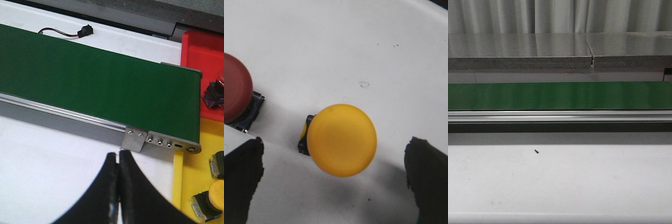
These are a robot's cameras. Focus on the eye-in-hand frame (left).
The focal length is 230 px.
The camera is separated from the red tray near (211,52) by 55.0 cm.
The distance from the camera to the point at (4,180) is 35.5 cm.
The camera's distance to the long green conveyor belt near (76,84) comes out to 38.0 cm.
